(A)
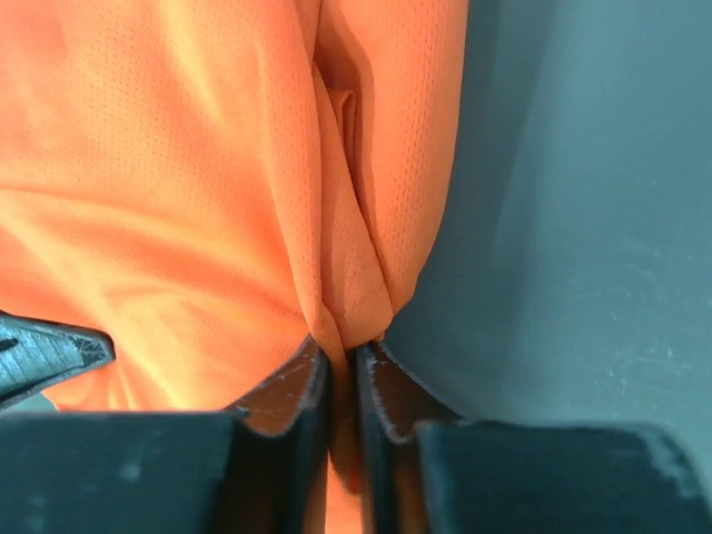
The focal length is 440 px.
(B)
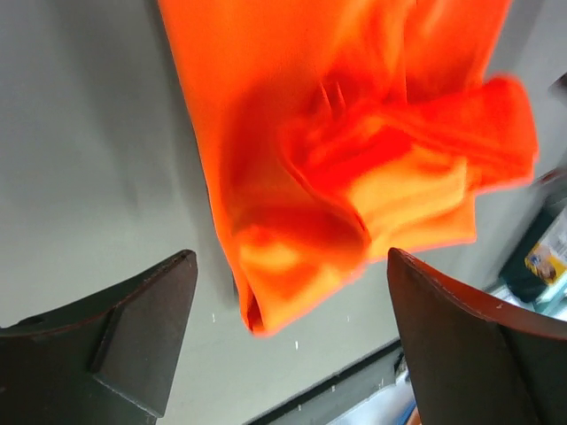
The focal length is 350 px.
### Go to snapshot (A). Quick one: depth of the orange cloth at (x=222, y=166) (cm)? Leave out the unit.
13.0

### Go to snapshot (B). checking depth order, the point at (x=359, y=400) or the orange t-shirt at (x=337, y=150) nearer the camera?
orange t-shirt at (x=337, y=150)

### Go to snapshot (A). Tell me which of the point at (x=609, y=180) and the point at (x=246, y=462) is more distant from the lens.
point at (x=609, y=180)

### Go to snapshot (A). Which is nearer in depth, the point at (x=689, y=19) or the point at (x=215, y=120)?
point at (x=689, y=19)

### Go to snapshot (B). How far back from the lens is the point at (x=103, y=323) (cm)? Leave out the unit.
7.7

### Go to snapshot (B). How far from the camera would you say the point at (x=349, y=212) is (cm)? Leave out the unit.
15.4

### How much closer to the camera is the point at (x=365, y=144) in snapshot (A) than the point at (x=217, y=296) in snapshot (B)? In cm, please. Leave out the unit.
11.8

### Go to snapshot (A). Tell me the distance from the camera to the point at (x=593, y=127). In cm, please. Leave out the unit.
10.8

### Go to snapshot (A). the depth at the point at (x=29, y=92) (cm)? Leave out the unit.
14.1

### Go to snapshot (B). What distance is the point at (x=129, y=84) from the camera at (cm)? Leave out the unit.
12.9

